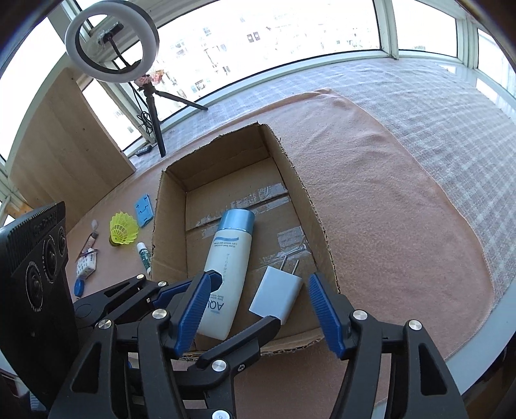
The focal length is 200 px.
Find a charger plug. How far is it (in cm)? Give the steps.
Pixel: (277, 297)
Edge pixels: (261, 280), (297, 296)
Size in the image = sqrt((297 - 261)**2 + (296 - 280)**2) = 39 px
True size ~ 3.5 cm
Depth = focal length * true size / size in the image = 200 * 3.5 / 39 = 17.9 cm
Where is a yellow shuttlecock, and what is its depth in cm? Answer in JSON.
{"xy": [123, 229], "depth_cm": 30.5}
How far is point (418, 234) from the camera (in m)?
0.17
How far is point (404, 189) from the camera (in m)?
0.20
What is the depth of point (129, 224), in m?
0.32
